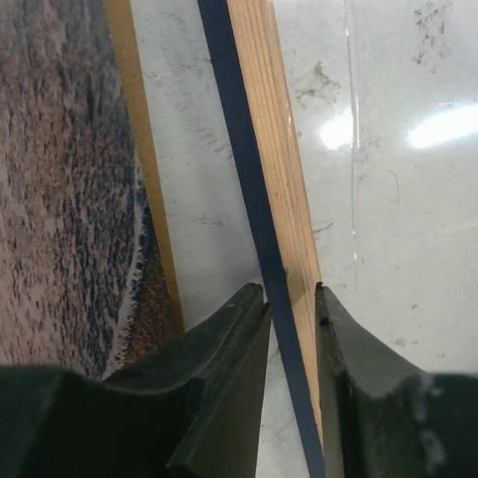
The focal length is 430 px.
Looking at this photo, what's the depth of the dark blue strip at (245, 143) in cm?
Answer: 14.6 centimeters.
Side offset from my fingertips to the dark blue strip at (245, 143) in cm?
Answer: Left 1.5 centimeters.
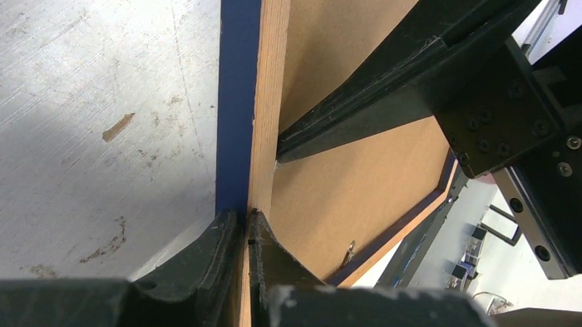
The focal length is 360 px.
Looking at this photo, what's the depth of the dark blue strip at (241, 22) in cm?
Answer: 12.0 centimeters.
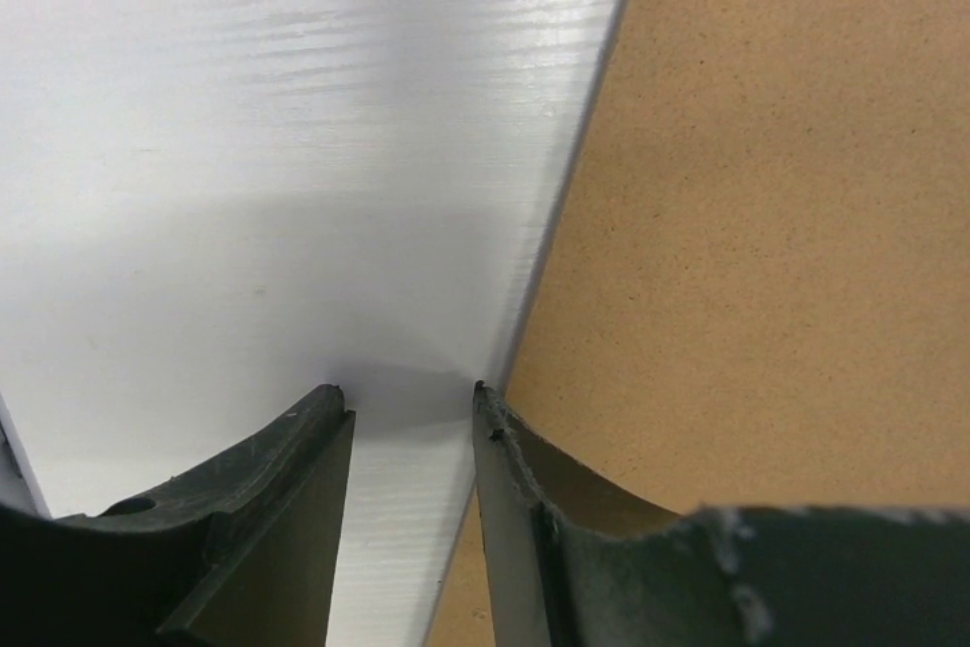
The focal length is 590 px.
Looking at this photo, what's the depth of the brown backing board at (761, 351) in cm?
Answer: 14.3 centimeters.
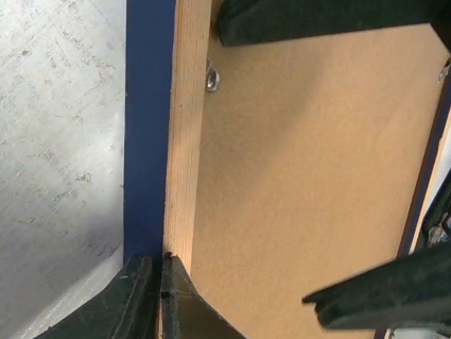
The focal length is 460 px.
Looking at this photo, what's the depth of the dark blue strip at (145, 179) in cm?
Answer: 14.2 centimeters.
